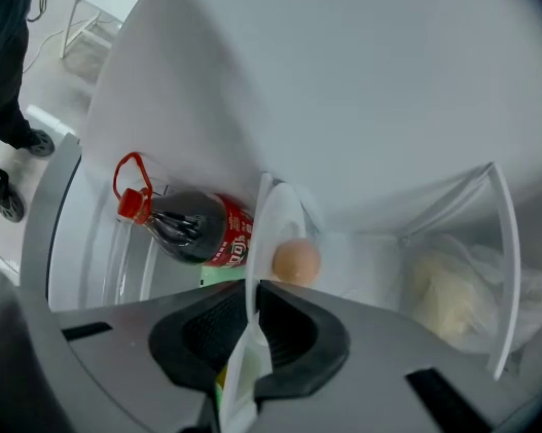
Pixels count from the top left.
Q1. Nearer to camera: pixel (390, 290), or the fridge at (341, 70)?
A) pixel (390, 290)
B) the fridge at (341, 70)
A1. B

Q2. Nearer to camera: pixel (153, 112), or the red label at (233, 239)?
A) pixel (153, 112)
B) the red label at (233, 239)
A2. A

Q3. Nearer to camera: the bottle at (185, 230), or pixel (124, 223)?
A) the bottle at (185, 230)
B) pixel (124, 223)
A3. A

